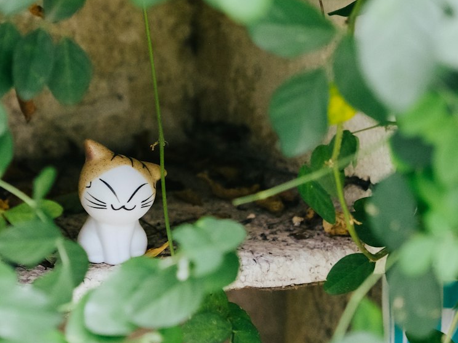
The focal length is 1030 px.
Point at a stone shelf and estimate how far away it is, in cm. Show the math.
Position in the image: (260, 251)
Opposite edges: (23, 272), (353, 248)
Span in the image = √((353 − 23)² + (272 − 248)²) = 331 px
True span ≈ 20.2 cm
Depth = focal length × true span / span in the image = 1030 × 20.2 / 331 = 62.9 cm
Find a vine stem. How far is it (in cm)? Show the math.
Position in the image: (160, 130)
Opposite edges: (144, 8), (172, 256)
Span in the image = √((172 − 144)² + (256 − 8)²) = 250 px
True span ≈ 11.9 cm
Depth = focal length × true span / span in the image = 1030 × 11.9 / 250 = 49.0 cm
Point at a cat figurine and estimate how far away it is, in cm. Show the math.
Position in the image: (114, 204)
Opposite edges: (113, 264), (115, 154)
Span in the image = √((115 − 113)² + (264 − 154)²) = 110 px
True span ≈ 6.5 cm
Depth = focal length × true span / span in the image = 1030 × 6.5 / 110 = 60.9 cm
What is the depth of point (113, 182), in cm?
60.0
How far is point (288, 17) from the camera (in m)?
0.373
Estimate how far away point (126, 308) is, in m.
0.394
